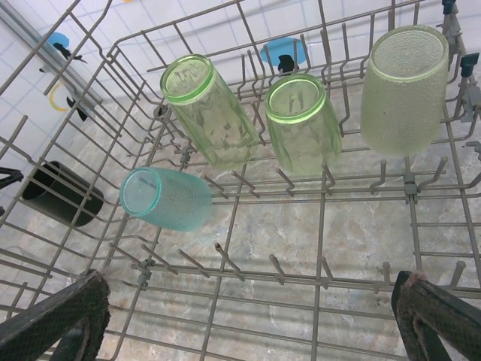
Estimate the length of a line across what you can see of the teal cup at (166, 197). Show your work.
True size ~ 6.5 cm
Edge pixels: (158, 226), (174, 171)
Size in pixels = sqrt((174 - 158)**2 + (226 - 171)**2) = 57 px
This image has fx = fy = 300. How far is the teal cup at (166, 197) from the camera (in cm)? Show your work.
Distance from the camera = focal length * true size / size in pixels = 300 * 6.5 / 57 = 34.2 cm
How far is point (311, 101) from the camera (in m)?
0.293
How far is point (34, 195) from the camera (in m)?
0.475
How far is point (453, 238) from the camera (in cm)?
29.1
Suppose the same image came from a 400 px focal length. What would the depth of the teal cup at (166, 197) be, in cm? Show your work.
Distance from the camera = focal length * true size / size in pixels = 400 * 6.5 / 57 = 45.6 cm
